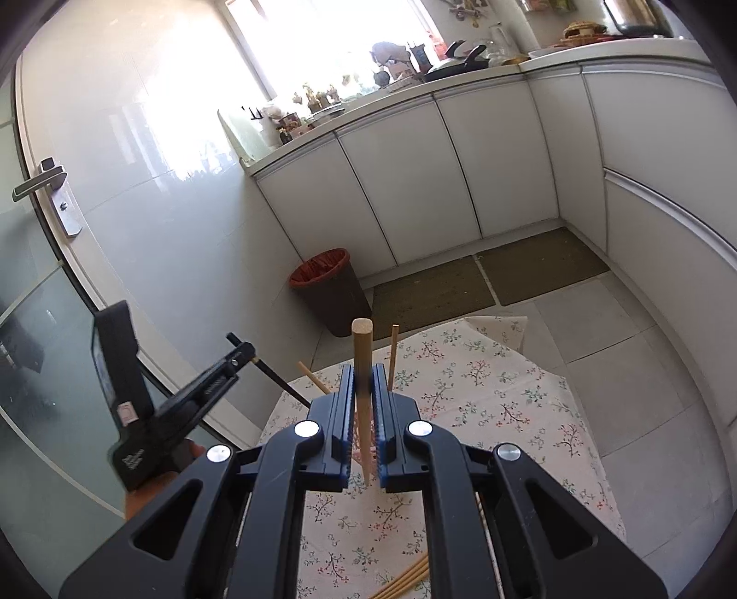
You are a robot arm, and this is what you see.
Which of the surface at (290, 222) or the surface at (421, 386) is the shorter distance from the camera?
the surface at (421, 386)

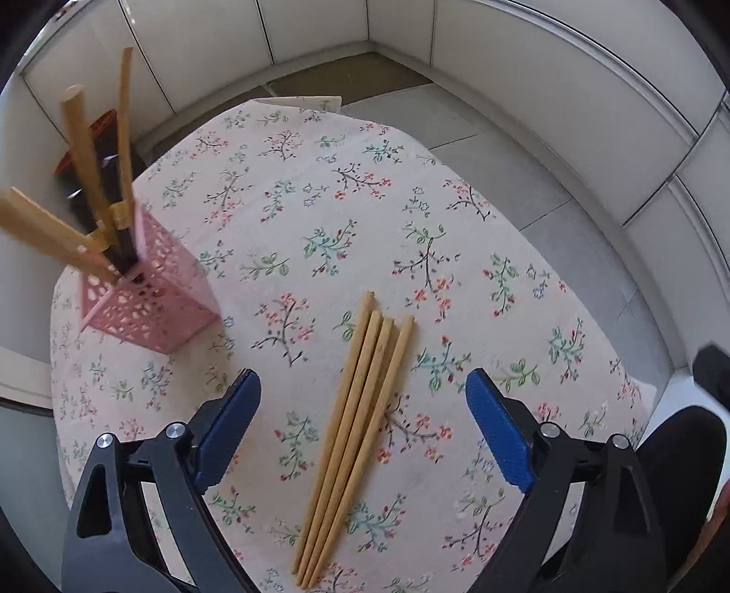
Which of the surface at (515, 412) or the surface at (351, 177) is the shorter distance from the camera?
the surface at (515, 412)

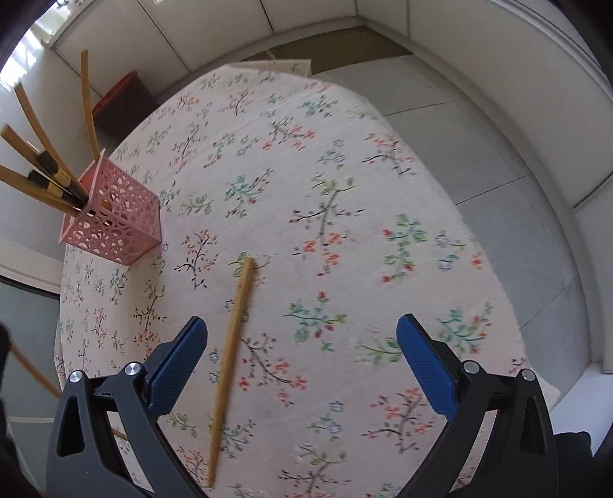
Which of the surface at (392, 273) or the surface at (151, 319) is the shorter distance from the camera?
the surface at (392, 273)

